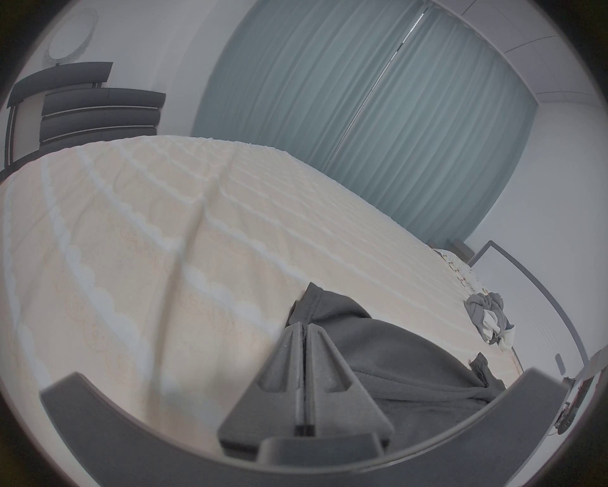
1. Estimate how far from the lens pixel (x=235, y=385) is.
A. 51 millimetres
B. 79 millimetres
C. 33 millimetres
B
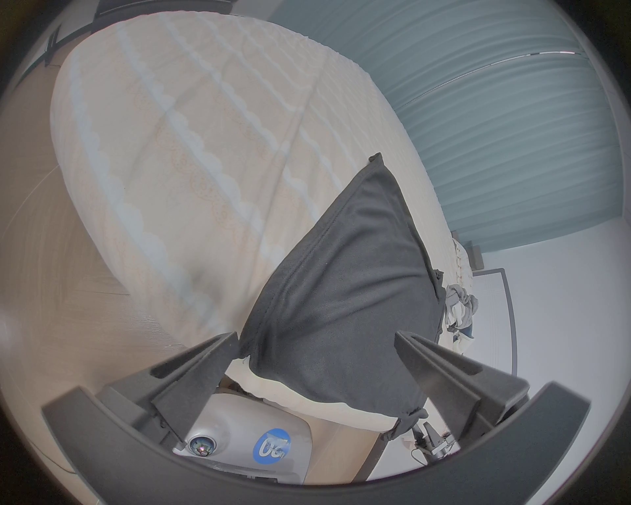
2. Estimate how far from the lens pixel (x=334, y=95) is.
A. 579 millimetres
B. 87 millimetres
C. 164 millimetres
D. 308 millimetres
D
